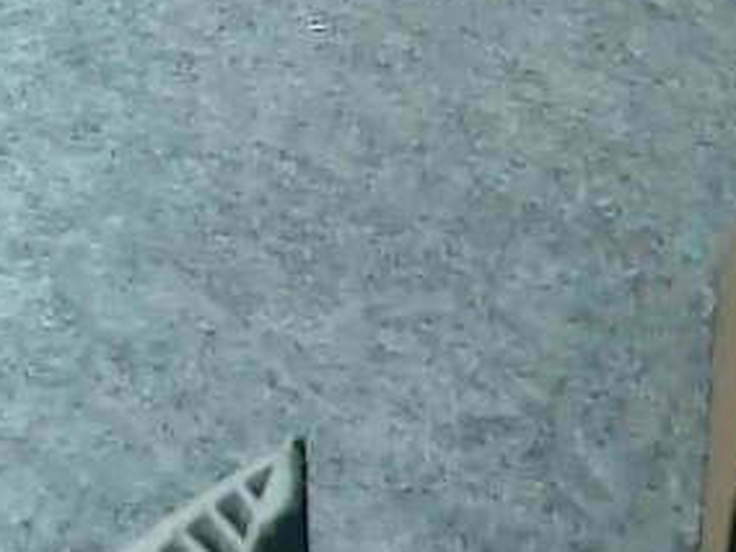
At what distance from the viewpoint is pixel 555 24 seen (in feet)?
1.47

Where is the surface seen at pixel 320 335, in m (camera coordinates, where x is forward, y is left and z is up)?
(0.344, 0.014, -0.018)

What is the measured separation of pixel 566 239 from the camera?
387 mm

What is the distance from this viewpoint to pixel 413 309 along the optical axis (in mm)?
357

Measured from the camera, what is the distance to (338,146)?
15.28 inches

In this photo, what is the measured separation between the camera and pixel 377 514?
31.1 centimetres

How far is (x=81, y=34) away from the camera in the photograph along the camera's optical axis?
393 millimetres

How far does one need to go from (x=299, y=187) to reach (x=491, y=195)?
2.55 inches

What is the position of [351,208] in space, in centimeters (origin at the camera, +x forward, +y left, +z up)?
(37.4, 0.5, 2.1)

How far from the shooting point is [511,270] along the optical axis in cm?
37.4

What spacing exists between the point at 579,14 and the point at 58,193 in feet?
0.69

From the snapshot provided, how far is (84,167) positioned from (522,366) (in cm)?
14.5

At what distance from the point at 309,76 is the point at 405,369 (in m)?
0.12

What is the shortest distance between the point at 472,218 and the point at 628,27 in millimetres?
124

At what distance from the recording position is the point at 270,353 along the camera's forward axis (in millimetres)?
337

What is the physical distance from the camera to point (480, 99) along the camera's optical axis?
0.42m

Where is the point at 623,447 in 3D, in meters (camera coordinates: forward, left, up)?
(0.343, -0.076, -0.051)
